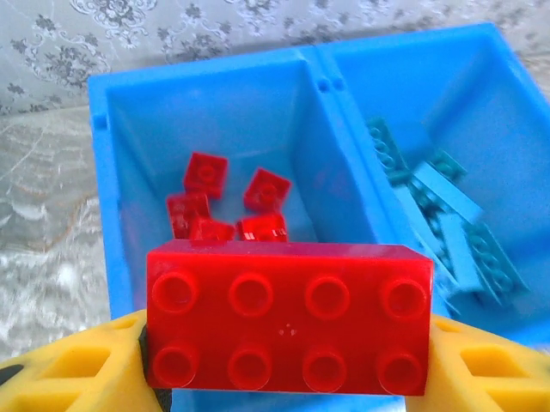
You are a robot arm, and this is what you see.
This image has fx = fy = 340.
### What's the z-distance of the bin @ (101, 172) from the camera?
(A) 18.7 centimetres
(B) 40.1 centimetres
A

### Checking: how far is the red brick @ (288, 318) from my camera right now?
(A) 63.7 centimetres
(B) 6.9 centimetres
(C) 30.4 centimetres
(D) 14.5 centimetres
B

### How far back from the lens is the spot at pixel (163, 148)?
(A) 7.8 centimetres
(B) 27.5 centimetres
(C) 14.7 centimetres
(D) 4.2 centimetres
B

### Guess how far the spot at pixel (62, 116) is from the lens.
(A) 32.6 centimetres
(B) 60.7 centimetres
A

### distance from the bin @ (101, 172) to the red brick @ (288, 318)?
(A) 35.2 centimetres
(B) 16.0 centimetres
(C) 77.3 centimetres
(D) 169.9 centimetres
B

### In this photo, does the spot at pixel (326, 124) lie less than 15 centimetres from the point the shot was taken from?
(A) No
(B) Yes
A

